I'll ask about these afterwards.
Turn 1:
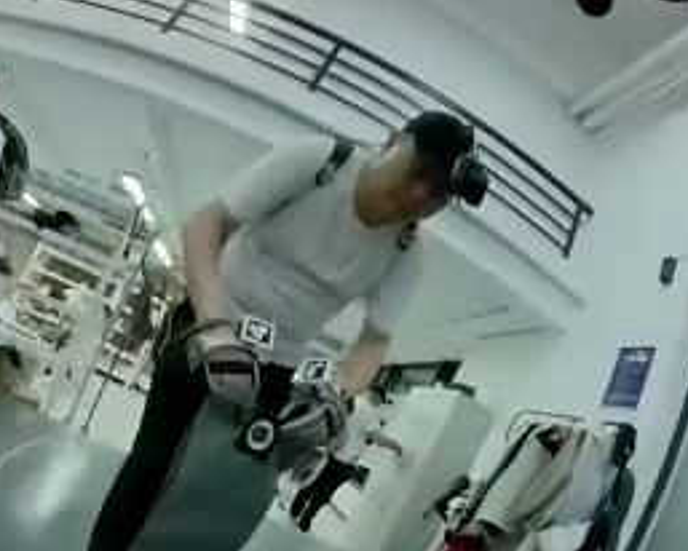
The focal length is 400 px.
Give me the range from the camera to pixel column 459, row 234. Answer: ~3.59 m.
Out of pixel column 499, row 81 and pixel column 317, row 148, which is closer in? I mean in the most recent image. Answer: Pixel column 317, row 148.
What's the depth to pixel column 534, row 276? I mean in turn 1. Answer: ~3.69 m.
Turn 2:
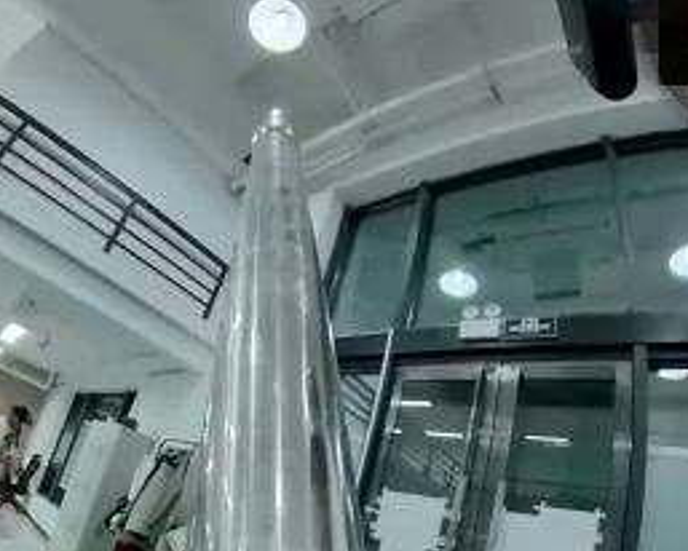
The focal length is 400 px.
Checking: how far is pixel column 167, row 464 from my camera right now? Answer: ~2.88 m.
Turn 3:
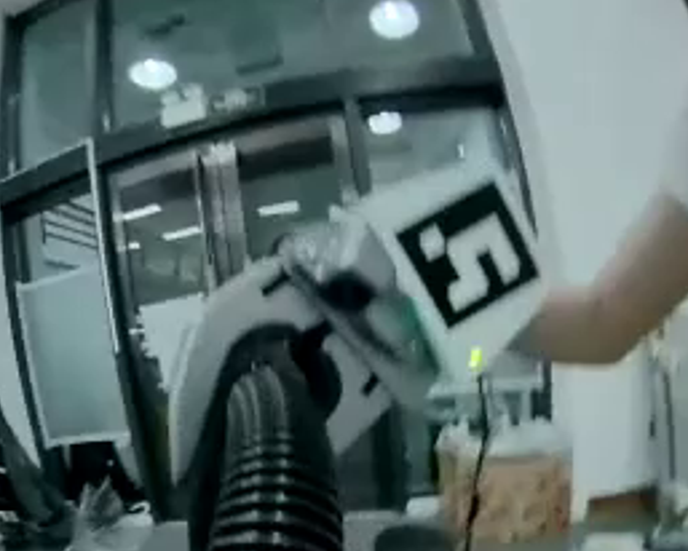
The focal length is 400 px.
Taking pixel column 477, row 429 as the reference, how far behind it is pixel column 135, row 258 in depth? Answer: ~0.37 m.
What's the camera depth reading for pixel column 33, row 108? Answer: ~3.01 m.
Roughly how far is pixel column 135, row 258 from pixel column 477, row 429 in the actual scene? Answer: ~2.47 m.
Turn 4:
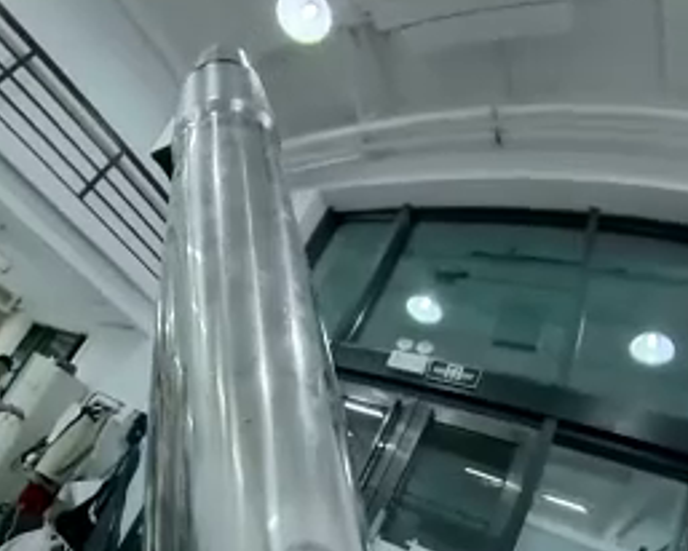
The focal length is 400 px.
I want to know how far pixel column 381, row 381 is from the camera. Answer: ~2.98 m.
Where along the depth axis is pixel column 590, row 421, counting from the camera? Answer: ~2.21 m.
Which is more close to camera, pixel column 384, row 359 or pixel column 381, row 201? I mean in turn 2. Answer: Pixel column 384, row 359.
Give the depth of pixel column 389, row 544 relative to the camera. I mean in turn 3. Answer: ~1.58 m.
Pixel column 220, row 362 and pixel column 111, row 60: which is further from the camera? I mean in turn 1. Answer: Pixel column 111, row 60.
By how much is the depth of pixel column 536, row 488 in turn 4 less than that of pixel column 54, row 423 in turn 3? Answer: 0.42 m.
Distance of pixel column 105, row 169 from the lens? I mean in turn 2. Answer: ~3.91 m.
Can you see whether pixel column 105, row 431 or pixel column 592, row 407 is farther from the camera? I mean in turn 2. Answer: Pixel column 105, row 431.
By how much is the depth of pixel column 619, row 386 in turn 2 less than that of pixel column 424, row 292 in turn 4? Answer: 1.45 m.
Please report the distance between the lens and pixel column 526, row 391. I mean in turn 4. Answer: ~2.49 m.
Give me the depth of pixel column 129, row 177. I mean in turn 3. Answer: ~2.70 m.
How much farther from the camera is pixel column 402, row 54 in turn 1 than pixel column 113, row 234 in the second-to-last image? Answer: 1.27 m.
